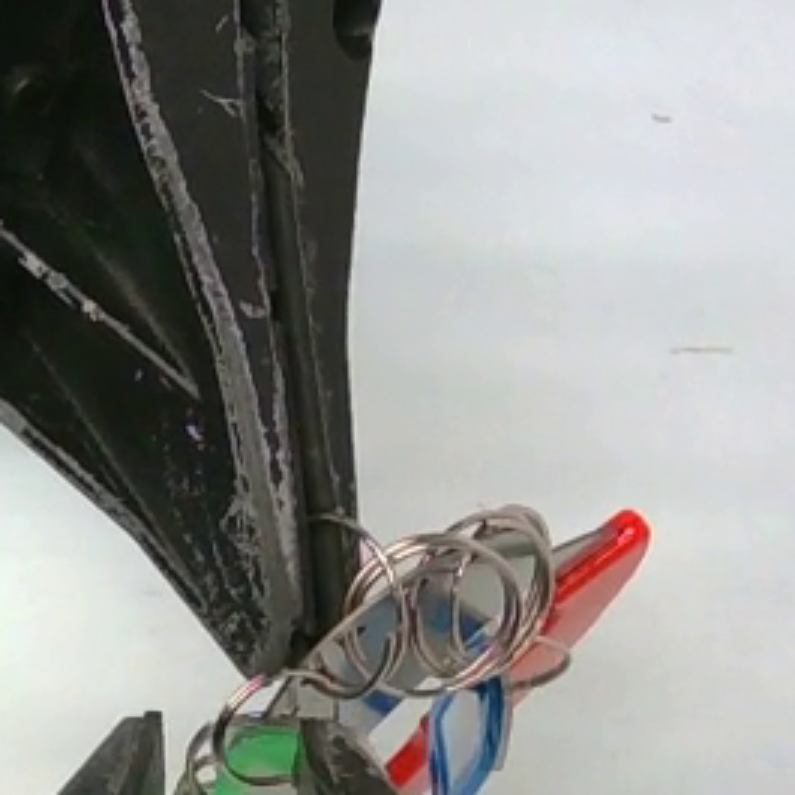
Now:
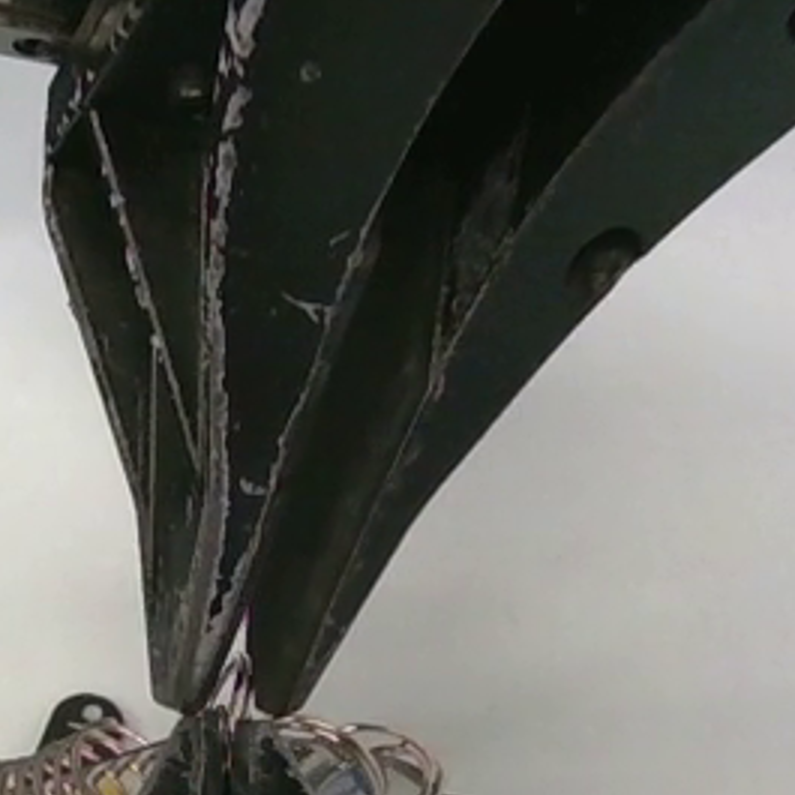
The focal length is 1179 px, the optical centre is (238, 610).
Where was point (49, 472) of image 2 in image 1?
[96, 682]
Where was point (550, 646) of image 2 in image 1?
out of view
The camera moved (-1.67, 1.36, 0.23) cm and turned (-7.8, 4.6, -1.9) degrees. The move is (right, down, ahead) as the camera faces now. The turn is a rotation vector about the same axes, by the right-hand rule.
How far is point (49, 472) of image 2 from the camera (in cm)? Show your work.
Match in image 1: (96, 682)
Lens distortion: small
Corrected for the turn = (96, 682) rotated by (7.8, -4.6, 1.9) degrees = (-1, 515)
Disparity in x = -1 − 49 = -50 px
Pixels from centre = -1 − 238 = -239 px
Depth = (focal length × move right − pixels from centre × move ahead) ÷ disparity = (1179 × (-1.67) − (-239) × 0.23) ÷ (-50) = (-1968.93 − (-54.97)) ÷ (-50) = -1913.96 ÷ (-50) = 38.3 cm
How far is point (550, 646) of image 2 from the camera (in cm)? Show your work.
Match in image 1: out of view, so can't triangulate
Estimated depth ≈ 38.5 cm
